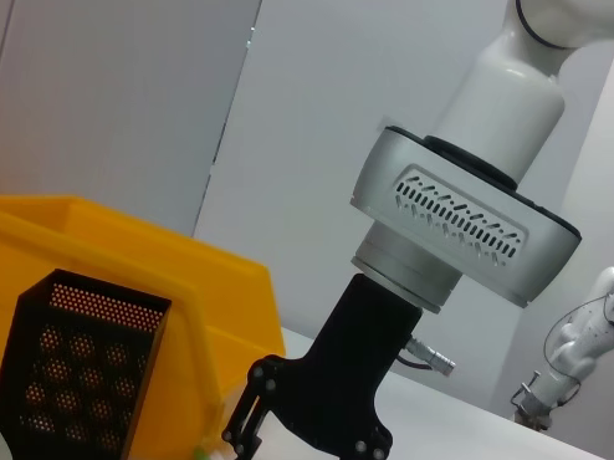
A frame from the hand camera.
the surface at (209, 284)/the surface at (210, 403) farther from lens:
The surface at (209, 284)
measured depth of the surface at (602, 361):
2.509 metres
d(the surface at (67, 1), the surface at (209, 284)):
0.248 metres
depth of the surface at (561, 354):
1.960 metres
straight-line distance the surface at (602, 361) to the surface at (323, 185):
1.915 metres
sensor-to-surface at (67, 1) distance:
0.592 metres
